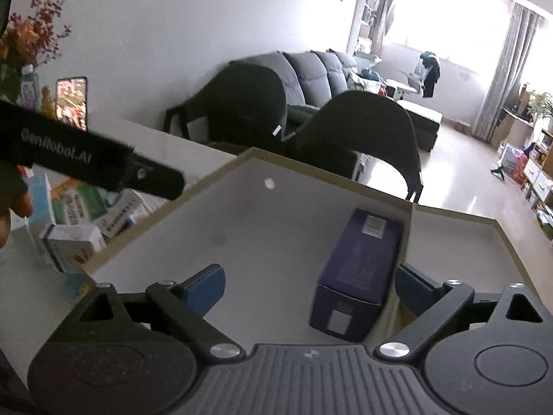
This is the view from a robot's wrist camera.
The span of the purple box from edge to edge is 68 mm.
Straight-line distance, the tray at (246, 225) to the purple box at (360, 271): 207 mm.
